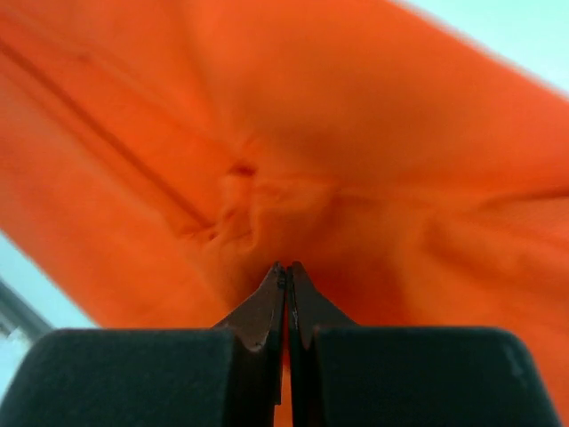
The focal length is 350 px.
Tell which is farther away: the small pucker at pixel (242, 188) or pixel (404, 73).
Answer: the small pucker at pixel (242, 188)
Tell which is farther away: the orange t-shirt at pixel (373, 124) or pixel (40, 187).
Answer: pixel (40, 187)
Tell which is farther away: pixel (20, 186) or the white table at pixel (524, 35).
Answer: pixel (20, 186)
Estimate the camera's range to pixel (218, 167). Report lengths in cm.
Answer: 18.3 cm
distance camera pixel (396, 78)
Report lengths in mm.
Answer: 141 mm
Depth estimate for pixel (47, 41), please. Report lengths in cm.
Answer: 20.4 cm
